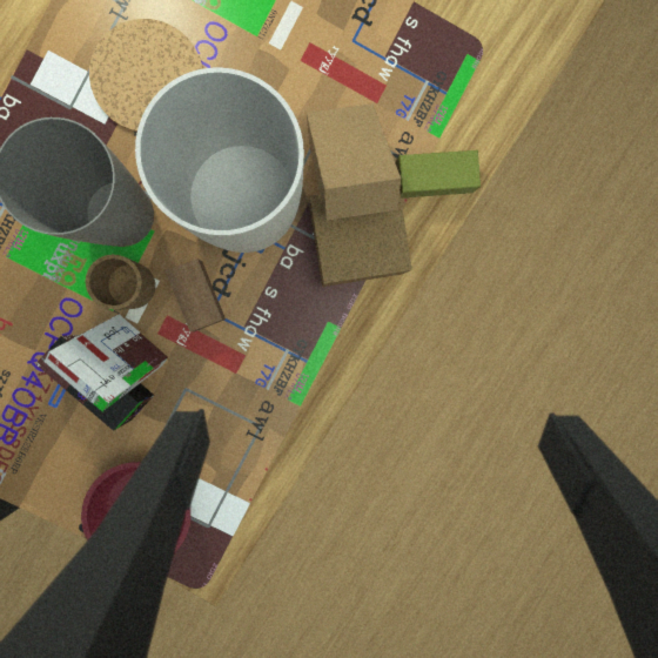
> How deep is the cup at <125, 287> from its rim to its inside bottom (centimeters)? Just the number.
3
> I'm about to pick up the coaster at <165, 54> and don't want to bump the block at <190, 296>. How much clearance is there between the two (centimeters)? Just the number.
12
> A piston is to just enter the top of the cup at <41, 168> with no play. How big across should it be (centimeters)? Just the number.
8
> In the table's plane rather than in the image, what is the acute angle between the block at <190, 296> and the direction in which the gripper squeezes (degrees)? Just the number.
68
